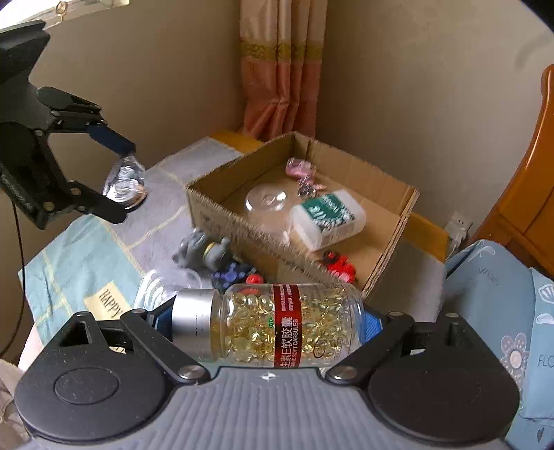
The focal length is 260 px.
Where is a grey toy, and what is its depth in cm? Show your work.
Pixel: (199, 250)
Opposite edges: (180, 244), (230, 261)
Span in the image = √((230 − 180)² + (261 − 244)²) = 53 px
True span ≈ 6.6 cm
Distance from the camera = focal length × true span / span in the image = 260 × 6.6 / 53 = 32.4 cm
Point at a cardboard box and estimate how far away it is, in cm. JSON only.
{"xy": [295, 264], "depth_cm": 26.2}
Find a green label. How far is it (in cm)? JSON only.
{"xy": [328, 211], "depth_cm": 32.6}
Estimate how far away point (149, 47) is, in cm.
46.5
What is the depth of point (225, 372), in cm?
5.8
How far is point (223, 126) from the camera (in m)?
0.818
